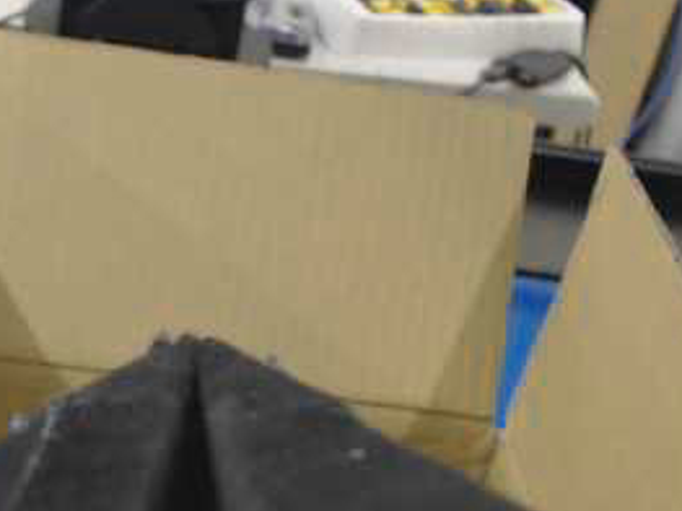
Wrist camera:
**the depth at the spot at pixel 117,460?
A: 11.3 centimeters
B: 20.8 centimeters**
A

**From the camera's viewpoint, is the spot at pixel 35,483 closer in than the spot at pixel 239,382?
A: Yes
B: No**
A

**Depth of the spot at pixel 252,429 from the viewer?
A: 12.5 centimeters
B: 6.0 centimeters**
A

**the depth at the spot at pixel 286,405?
A: 9.0 centimeters
B: 13.3 centimeters
C: 6.1 centimeters
D: 4.1 centimeters**
B

**How far does the spot at pixel 364,509 lie from the point of view of this shot?
A: 7.6 centimeters
B: 11.0 centimeters**
B

